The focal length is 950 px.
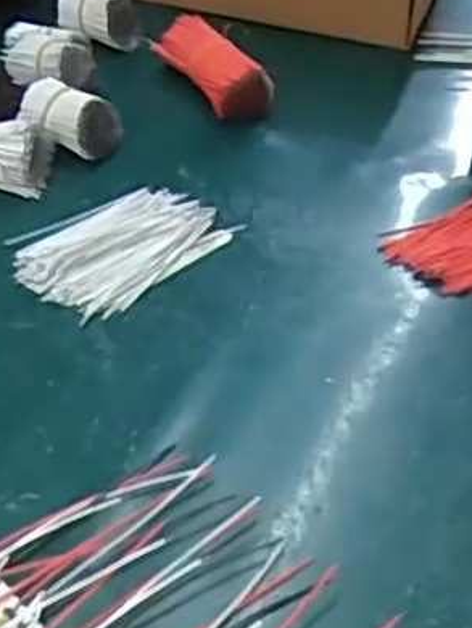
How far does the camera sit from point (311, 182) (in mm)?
514

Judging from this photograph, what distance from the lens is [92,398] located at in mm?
399

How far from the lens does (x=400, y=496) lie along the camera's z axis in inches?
14.52

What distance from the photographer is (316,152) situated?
537mm

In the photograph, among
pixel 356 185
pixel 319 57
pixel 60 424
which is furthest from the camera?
pixel 319 57

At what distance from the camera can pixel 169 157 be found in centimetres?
53.1

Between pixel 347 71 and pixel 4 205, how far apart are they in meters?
0.254

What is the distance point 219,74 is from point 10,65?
0.422ft

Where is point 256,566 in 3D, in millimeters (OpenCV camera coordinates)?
(7, 84, 344)

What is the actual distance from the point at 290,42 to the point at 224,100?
0.424 feet

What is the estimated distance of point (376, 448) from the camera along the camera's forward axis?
382 mm

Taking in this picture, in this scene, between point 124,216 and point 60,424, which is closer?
point 60,424

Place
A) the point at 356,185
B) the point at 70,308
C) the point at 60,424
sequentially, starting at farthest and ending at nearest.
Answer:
1. the point at 356,185
2. the point at 70,308
3. the point at 60,424

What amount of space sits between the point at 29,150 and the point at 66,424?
16.9cm

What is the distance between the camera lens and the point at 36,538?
348 mm

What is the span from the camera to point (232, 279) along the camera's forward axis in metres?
0.451

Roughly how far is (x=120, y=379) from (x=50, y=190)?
0.146 meters

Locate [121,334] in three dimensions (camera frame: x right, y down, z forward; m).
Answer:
(-0.051, 0.008, 0.427)

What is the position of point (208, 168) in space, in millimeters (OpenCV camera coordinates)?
(-15, -81, 523)

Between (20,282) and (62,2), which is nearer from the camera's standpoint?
(20,282)

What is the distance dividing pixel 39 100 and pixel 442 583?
32.7cm

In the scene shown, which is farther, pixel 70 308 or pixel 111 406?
pixel 70 308

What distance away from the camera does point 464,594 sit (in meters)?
0.340
